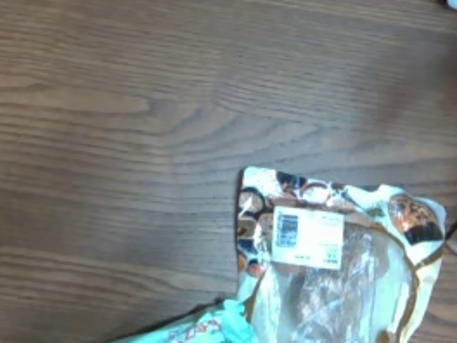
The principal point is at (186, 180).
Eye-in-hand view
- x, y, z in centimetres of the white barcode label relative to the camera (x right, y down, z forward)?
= 8.7, 3.6, 39.9
